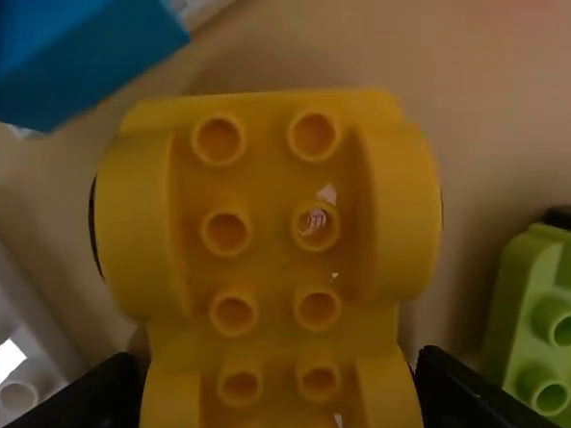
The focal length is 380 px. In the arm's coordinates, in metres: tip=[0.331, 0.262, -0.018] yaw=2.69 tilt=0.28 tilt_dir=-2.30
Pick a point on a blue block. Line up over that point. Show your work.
Blue block: at (12, 66)
Spot straight below the gripper: (276, 370)
Offset right in the picture ≈ -0.039 m
Offset up in the picture ≈ 0.064 m
Picture right, in the arm's axes = (cos(yaw), sin(yaw)) = (cos(2.69), sin(2.69)) = (-0.900, 0.436)
Picture up, in the arm's axes = (-sin(yaw), cos(yaw)) = (-0.436, -0.900)
Move = offset right × picture right + offset up × picture up = -0.039 × (-0.900, 0.436) + 0.064 × (-0.436, -0.900) = (0.007, -0.075) m
Goal = tip + move = (0.331, 0.262) + (0.007, -0.075) = (0.338, 0.187) m
Length of the move = √(0.007² + (-0.075)²) = 0.075 m
Lined up to begin with (within 0.02 m)? 0.075 ≥ 0.02, so no
